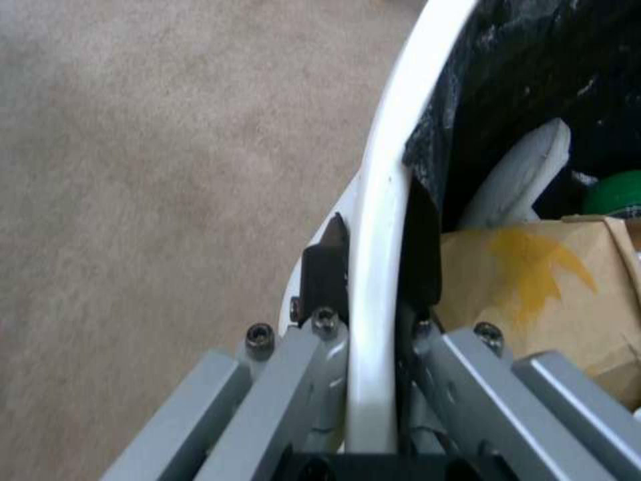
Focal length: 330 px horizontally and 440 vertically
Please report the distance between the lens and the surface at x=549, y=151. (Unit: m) 0.171 meters.
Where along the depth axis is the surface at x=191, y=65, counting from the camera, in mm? 699 millimeters.
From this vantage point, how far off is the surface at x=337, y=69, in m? 0.831 meters.
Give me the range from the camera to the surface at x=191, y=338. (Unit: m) 0.446 meters.
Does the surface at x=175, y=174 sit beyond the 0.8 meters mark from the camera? No.
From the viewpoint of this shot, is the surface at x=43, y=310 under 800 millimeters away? Yes.
